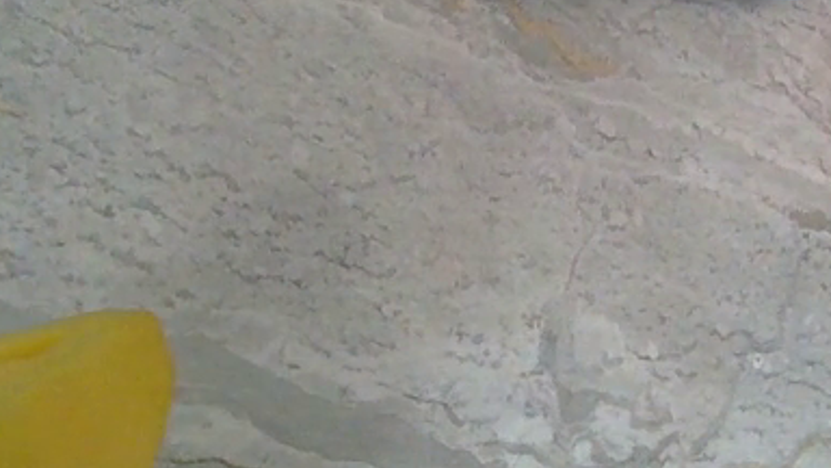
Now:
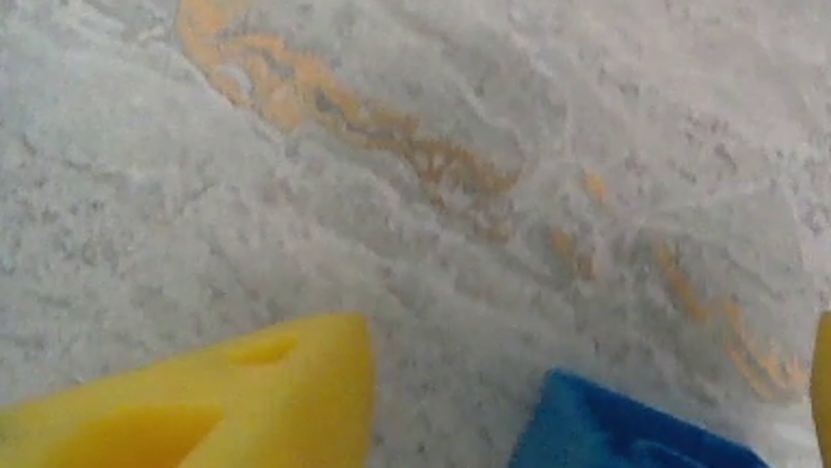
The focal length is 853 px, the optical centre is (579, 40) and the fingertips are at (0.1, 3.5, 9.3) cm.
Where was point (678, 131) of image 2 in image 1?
out of view
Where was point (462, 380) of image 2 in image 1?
[392, 67]
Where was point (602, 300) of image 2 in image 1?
[471, 21]
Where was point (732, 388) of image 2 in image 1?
[553, 72]
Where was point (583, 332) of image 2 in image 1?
[461, 40]
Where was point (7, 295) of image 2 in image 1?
[115, 23]
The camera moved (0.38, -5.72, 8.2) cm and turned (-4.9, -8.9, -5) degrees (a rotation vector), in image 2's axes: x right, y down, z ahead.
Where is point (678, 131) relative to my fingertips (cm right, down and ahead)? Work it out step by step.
In image 1: out of view, so can't triangulate
Estimated depth ≈ 12.0 cm
Right of the camera = (x - centre x) × depth / focal length = (678 - 579) × 12.0 / 853 = 1.4 cm
Down from the camera = (y - centre y) × depth / focal length = (131 - 40) × 12.0 / 853 = 1.3 cm
From the fingertips = (right, down, depth) - fingertips = (1.4, 1.3, 12.0) - (0.1, 3.5, 9.3) = (1.3, -2.2, 2.7) cm
Would the fingertips close on that exact spot? no
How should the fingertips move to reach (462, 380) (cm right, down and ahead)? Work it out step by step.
In image 1: (392, 67)
Lens distortion: small
Corrected for the turn = (392, 67) rotated by (4.9, 8.9, 5) degrees = (529, -16)
Disparity in y = -16 - 380 = -396 px
Pixels from centre = -16 - 40 = -56 px
Depth = (focal length × move down - pixels from centre × move ahead) / disparity = (853 × (-5.72) - (-56) × 8.2) / (-396) = (-4879.16 - (-459.2)) / (-396) = -4419.96 / (-396) = 11.2 cm
Right of the camera = (x - centre x) × depth / focal length = (462 - 579) × 11.2 / 853 = -1.5 cm
Down from the camera = (y - centre y) × depth / focal length = (380 - 40) × 11.2 / 853 = 4.5 cm
From the fingertips = (right, down, depth) - fingertips = (-1.5, 4.5, 11.2) - (0.1, 3.5, 9.3) = (-1.6, 1.0, 1.9) cm
Would the fingertips close on that exact spot? maybe
